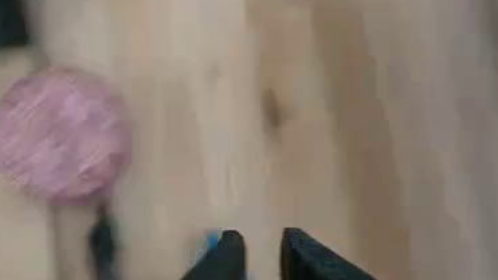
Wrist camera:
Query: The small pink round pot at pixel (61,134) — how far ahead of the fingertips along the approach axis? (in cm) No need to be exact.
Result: 10
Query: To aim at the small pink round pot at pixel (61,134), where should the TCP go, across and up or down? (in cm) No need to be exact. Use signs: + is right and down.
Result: [-8, +0]
